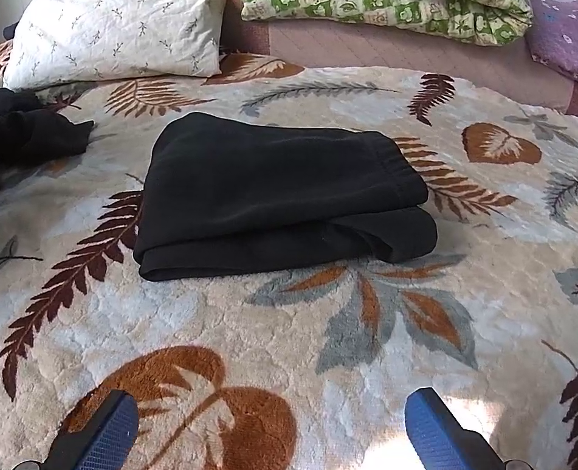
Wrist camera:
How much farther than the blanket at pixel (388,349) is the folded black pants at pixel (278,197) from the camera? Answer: Relative to the camera, the folded black pants at pixel (278,197) is deeper than the blanket at pixel (388,349) by 3.8 centimetres.
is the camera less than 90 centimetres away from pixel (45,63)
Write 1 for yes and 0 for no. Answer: 1
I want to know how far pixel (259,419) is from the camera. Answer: Pixel (259,419) is at a depth of 19.6 centimetres.
